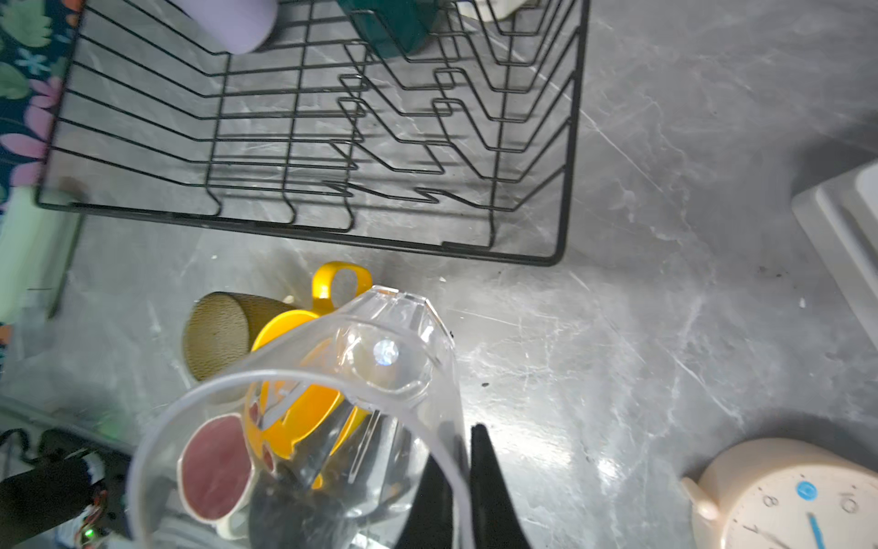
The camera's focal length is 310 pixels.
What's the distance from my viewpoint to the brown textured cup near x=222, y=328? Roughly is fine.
10 in
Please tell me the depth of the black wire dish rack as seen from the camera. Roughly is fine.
12 in
